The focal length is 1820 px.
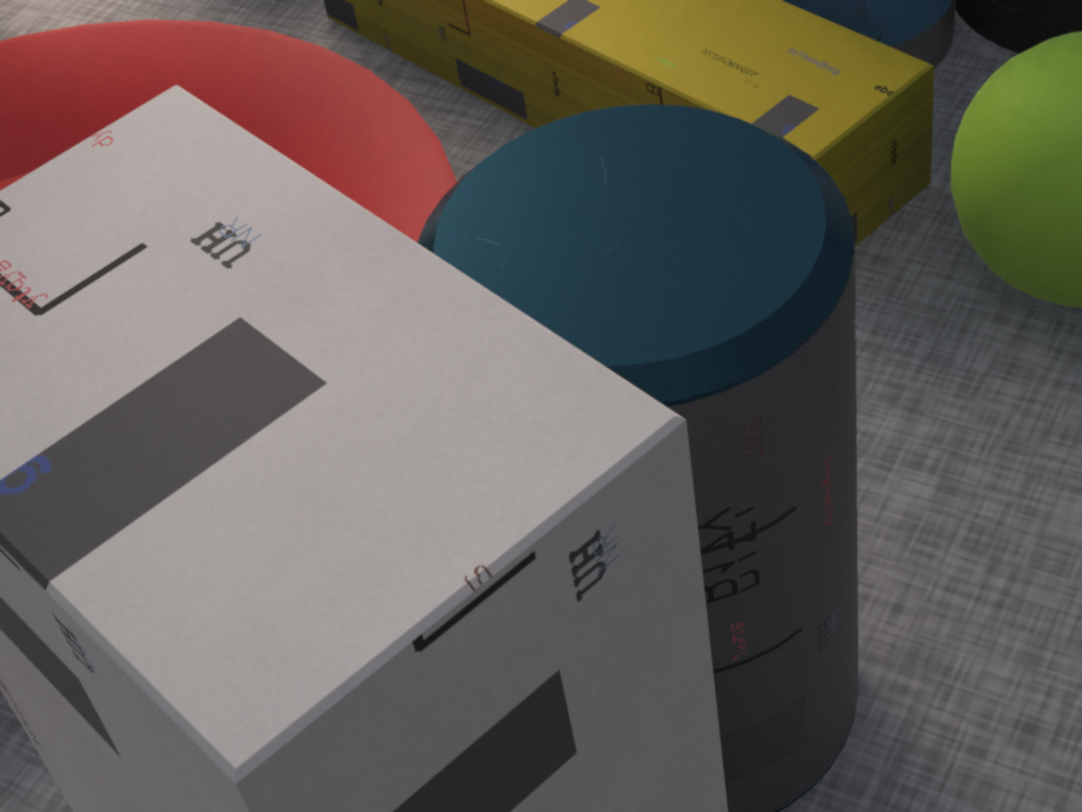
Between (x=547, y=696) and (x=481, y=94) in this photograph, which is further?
(x=481, y=94)

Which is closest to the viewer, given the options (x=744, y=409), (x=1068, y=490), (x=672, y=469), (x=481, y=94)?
(x=672, y=469)

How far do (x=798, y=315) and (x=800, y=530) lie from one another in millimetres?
42

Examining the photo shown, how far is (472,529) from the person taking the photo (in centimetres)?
18.7

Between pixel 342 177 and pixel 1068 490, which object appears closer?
pixel 1068 490

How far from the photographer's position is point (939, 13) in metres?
0.47

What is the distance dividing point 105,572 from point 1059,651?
0.22m

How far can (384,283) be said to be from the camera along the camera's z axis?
215mm

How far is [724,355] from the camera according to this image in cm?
24.9

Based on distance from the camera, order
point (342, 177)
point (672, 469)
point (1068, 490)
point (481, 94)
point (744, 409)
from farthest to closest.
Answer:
point (481, 94) → point (342, 177) → point (1068, 490) → point (744, 409) → point (672, 469)

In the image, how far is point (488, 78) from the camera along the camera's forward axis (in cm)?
48.8

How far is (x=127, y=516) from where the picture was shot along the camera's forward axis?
195 millimetres

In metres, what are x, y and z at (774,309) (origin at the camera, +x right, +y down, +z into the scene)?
(0.032, -0.013, 0.253)

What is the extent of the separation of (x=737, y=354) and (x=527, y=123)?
0.816ft

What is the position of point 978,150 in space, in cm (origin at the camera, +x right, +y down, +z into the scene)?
(9.4, -5.5, 39.2)

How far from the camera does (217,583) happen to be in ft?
0.61

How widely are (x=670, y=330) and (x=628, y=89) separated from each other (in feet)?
0.66

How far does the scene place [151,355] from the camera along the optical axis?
0.21m

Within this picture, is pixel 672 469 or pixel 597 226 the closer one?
pixel 672 469

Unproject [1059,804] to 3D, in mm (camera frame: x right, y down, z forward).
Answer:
(94, 72, 330)

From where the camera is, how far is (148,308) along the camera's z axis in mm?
218

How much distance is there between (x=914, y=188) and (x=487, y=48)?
11.8 centimetres

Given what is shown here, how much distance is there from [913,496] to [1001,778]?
6.9cm
